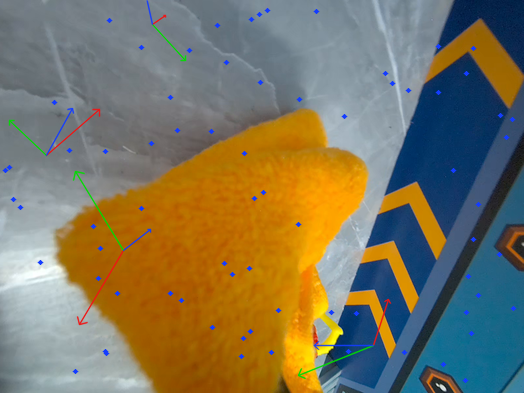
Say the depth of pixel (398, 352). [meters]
around 0.353 m

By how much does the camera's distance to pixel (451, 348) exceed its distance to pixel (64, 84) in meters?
around 0.228 m

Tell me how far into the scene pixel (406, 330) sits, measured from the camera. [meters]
around 0.341 m

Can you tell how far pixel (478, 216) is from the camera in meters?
around 0.270 m

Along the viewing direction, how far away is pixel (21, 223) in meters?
around 0.081 m

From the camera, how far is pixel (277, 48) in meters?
around 0.122 m

